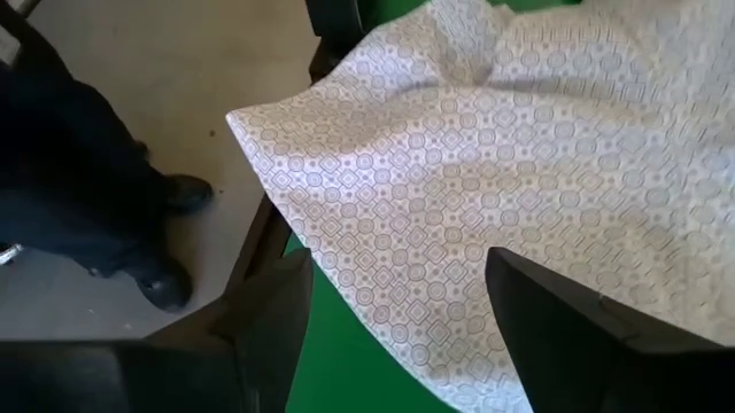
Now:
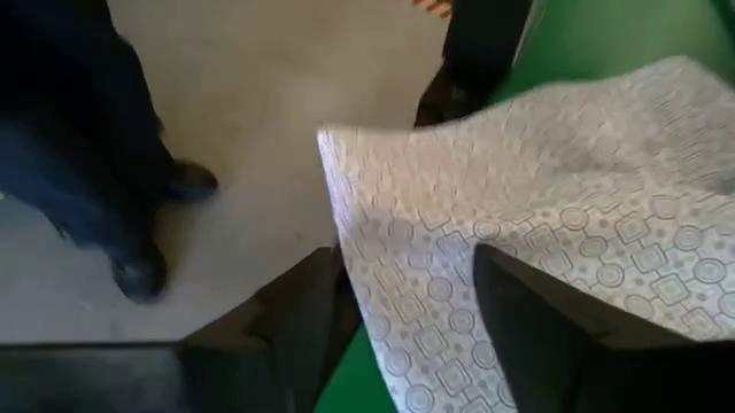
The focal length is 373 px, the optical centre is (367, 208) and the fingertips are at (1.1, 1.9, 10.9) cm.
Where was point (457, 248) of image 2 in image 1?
[333, 165]
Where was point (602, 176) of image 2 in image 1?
[417, 91]
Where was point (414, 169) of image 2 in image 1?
[298, 121]
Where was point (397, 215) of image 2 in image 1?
[291, 154]
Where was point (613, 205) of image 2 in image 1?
[420, 113]
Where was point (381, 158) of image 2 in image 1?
[274, 120]
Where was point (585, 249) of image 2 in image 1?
[412, 144]
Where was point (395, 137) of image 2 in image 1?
[283, 102]
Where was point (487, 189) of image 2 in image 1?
[351, 120]
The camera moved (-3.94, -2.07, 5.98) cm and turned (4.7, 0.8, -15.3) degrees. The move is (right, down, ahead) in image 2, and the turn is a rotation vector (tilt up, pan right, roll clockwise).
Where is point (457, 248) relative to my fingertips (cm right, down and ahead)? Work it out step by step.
Match in image 1: (333, 165)
Lens distortion: small
Without the rotation = (333, 165) rotated by (-4.7, -0.8, 15.3) degrees = (336, 187)
Shift in x = 336 - 457 = -121 px
Pixels from centre = 336 - 367 = -31 px
Depth = (focal length * move right - pixels from centre * move ahead) / shift = (373 * (-3.94) - (-31) * 5.98) / (-121) = (-1469.62 - (-185.38)) / (-121) = -1284.24 / (-121) = 10.6 cm
Right of the camera = (x - centre x) * depth / focal length = (457 - 367) * 10.6 / 373 = 2.6 cm
Down from the camera = (y - centre y) * depth / focal length = (248 - 208) * 10.6 / 373 = 1.1 cm
From the fingertips = (right, down, depth) - fingertips = (2.6, 1.1, 10.6) - (1.1, 1.9, 10.9) = (1.5, -0.8, -0.3) cm
Between the fingers? yes
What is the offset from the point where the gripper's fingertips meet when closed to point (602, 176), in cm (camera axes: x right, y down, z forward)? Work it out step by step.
Match in image 1: (417, 91)
Lens distortion: small
Without the rotation = (417, 91) rotated by (-4.7, -0.8, 15.3) degrees = (435, 140)
Shift in x = 435 - 602 = -167 px
Pixels from centre = 435 - 367 = 68 px
Depth = (focal length * move right - pixels from centre * move ahead) / shift = (373 * (-3.94) - 68 * 5.98) / (-167) = (-1469.62 - 406.64) / (-167) = -1876.26 / (-167) = 11.2 cm
Right of the camera = (x - centre x) * depth / focal length = (602 - 367) * 11.2 / 373 = 7.1 cm
Down from the camera = (y - centre y) * depth / focal length = (176 - 208) * 11.2 / 373 = -1.0 cm
From the fingertips = (right, down, depth) - fingertips = (7.1, -1.0, 11.2) - (1.1, 1.9, 10.9) = (6.0, -2.9, 0.3) cm
Between the fingers? no
